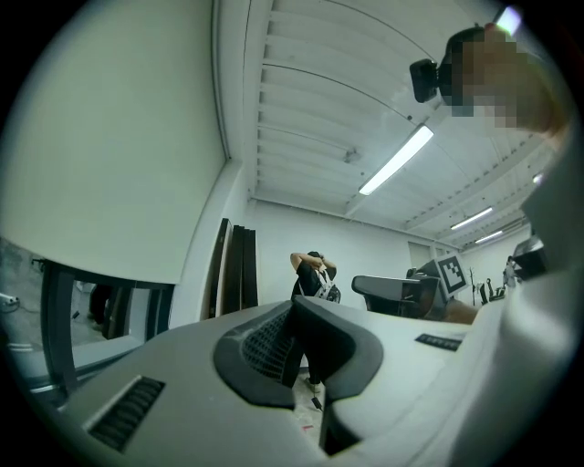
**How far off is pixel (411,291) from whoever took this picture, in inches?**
6.0 in

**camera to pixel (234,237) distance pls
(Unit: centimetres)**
133.8 cm

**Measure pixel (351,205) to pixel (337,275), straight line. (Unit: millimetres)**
1390 mm

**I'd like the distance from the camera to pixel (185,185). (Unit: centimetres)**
84.1 cm

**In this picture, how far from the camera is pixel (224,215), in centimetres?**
131.8 cm

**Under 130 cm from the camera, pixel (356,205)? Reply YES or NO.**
NO

